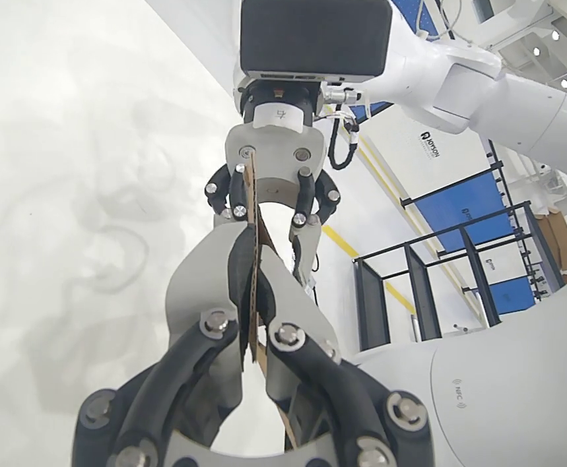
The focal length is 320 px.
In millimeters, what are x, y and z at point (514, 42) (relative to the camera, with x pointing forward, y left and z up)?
(4806, -3395, 2806)

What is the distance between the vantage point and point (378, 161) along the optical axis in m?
3.786

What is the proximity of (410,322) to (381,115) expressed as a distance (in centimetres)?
208.4

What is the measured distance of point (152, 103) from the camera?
42.5cm

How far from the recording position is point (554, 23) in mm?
4540

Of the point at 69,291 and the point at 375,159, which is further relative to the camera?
the point at 375,159

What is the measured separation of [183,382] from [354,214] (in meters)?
2.739

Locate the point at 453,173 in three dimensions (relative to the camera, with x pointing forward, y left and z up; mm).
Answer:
(3735, -1918, 674)

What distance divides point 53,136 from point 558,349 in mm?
585

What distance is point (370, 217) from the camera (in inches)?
118.72

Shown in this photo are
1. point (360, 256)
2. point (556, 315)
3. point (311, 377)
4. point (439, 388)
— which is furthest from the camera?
point (360, 256)

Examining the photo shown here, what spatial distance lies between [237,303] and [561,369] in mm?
422

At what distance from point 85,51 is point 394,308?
275.1 cm

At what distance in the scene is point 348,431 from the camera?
6.4cm

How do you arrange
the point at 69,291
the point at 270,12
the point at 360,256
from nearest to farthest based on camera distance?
the point at 270,12, the point at 69,291, the point at 360,256

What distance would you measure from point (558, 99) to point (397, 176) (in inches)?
144.78

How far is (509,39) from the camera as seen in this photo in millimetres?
4735

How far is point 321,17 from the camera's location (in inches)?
5.56

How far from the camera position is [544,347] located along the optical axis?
0.374 m

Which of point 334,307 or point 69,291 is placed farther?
point 334,307

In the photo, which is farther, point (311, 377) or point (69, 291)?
point (69, 291)

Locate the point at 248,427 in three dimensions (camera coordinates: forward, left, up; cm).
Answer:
(36.5, 4.2, -23.6)

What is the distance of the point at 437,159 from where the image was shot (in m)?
3.649
